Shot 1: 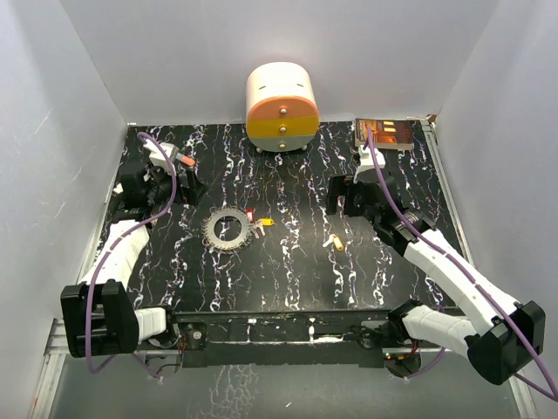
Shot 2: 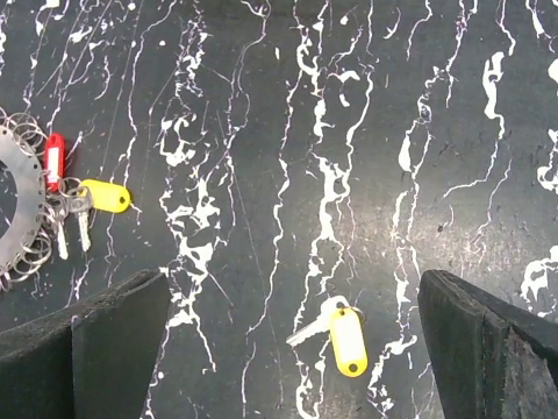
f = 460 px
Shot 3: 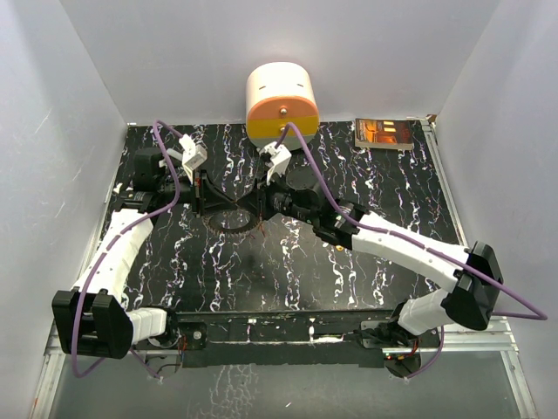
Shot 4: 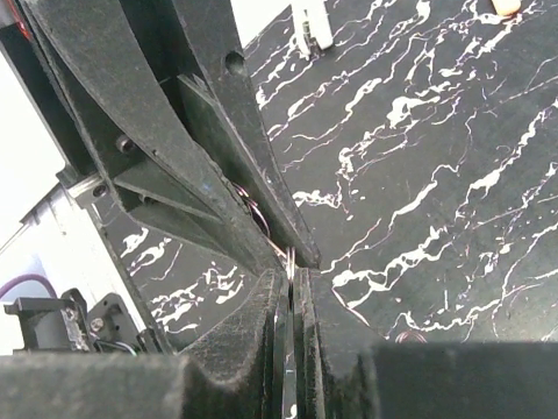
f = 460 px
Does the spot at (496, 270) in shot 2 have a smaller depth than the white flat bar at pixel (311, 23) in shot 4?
Yes.

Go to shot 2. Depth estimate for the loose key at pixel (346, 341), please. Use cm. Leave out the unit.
32.3

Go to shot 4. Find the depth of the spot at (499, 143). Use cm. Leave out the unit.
42.3

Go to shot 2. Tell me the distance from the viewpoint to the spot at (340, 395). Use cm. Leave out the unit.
32.0

